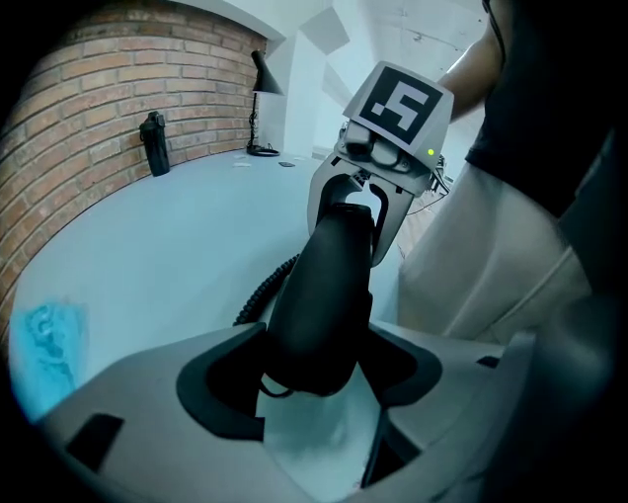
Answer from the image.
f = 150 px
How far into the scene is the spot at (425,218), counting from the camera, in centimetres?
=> 249.4
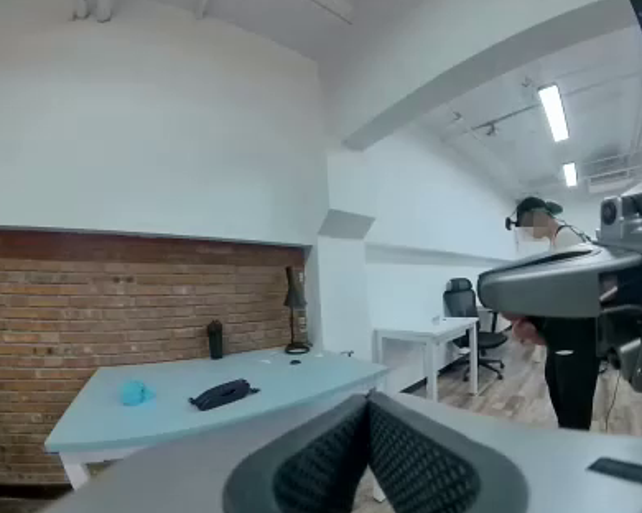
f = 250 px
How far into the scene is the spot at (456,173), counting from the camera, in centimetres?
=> 328.5
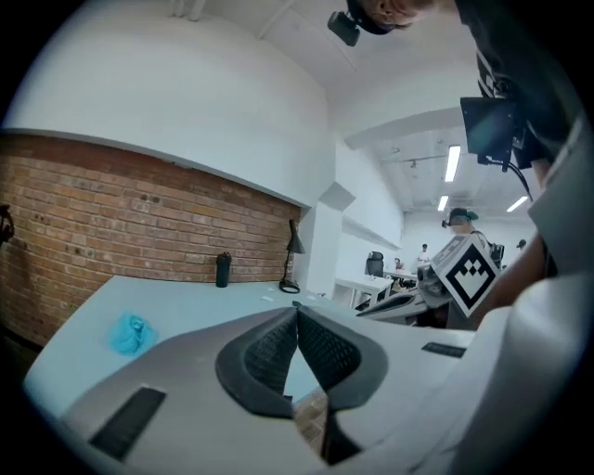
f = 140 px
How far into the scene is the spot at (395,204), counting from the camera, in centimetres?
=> 380.8
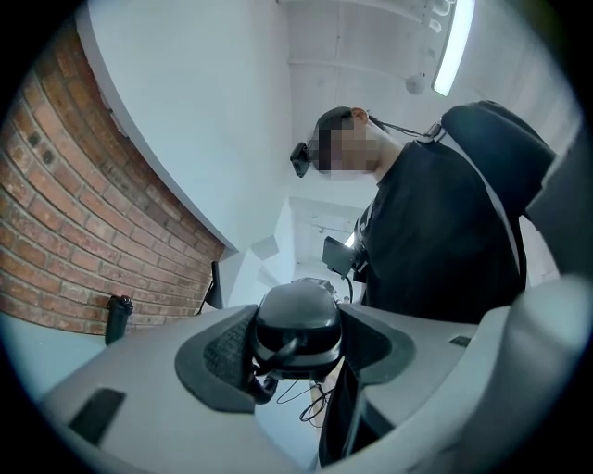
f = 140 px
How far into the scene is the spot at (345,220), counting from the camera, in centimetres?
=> 338.4
